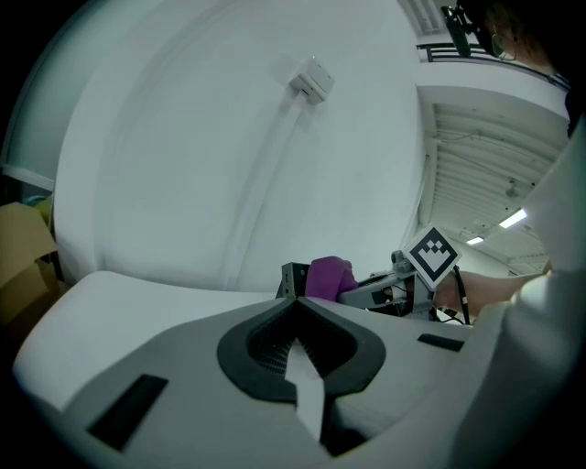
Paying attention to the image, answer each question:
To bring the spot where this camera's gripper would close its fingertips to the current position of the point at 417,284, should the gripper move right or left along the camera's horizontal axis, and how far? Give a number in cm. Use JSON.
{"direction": "right", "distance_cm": 15.1}

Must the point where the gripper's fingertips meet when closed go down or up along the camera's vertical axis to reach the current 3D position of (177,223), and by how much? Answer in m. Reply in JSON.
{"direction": "up", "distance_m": 0.071}

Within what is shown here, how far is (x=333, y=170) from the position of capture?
365 millimetres

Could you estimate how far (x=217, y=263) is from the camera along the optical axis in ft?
0.85

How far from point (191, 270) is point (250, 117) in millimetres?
307

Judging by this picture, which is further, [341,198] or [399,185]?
[399,185]

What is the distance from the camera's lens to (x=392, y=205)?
75.6 centimetres

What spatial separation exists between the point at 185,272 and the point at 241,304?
125 millimetres

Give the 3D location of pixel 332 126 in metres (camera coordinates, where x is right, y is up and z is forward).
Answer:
(0.104, 0.287, 0.309)

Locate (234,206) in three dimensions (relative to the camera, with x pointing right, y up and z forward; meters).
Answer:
(-0.111, 0.051, 0.246)

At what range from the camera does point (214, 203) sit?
0.727ft

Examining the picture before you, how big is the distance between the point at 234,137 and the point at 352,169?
0.37 m

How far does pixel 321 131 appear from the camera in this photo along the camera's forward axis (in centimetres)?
29.7

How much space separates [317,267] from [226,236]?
181mm

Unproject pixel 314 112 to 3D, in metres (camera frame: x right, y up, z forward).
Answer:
(0.049, 0.292, 0.266)

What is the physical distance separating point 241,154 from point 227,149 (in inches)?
1.01

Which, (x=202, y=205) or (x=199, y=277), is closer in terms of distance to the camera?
(x=202, y=205)

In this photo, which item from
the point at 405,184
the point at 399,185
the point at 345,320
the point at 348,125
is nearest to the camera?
the point at 345,320

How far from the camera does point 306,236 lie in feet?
1.27

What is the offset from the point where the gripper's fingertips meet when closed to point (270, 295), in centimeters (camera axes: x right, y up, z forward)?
(-6.0, -8.3, 17.9)

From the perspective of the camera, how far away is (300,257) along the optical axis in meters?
0.40

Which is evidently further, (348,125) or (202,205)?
(348,125)

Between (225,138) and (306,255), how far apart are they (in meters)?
0.35

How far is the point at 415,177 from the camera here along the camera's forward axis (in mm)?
996

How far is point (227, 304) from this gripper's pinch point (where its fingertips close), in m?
0.18

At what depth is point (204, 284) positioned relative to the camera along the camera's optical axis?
250 mm

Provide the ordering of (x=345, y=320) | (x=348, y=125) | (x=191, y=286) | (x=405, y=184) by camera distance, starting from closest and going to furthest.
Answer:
(x=345, y=320) < (x=191, y=286) < (x=348, y=125) < (x=405, y=184)
